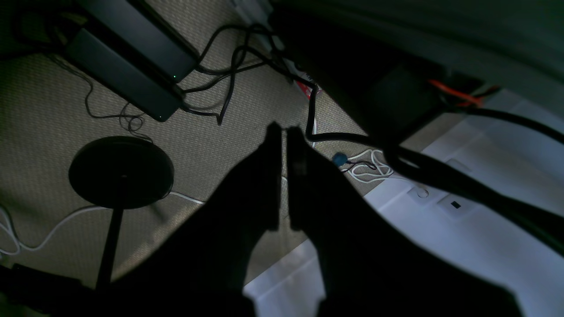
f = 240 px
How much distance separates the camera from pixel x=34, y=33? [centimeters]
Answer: Maybe 40.9 centimeters.
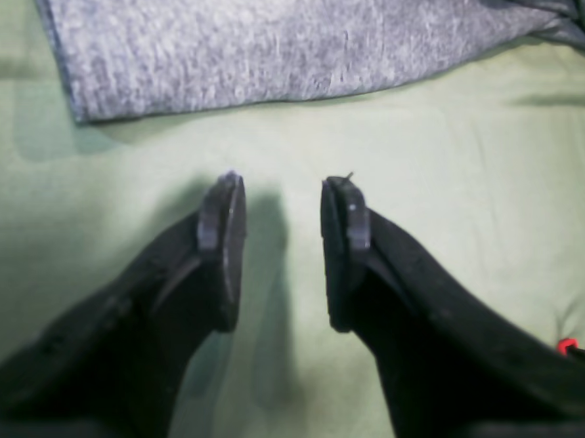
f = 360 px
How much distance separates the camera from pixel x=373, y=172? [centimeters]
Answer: Maybe 18.1 centimeters.
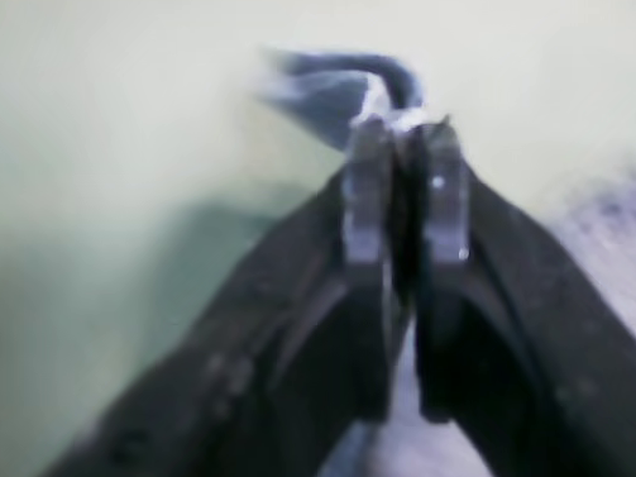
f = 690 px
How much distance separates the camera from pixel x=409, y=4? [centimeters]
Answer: Maybe 24.5 centimeters.
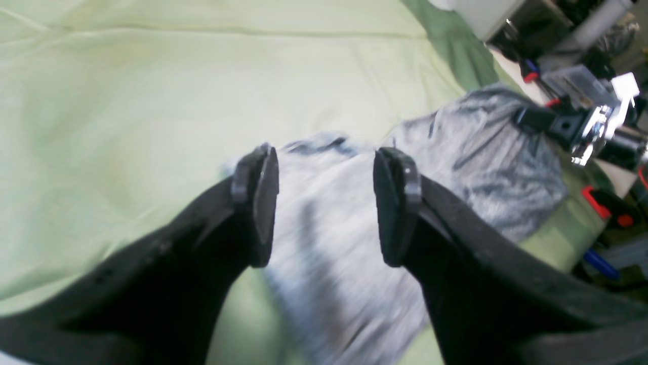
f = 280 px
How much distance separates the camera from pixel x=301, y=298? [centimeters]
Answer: Maybe 21.8 centimeters.
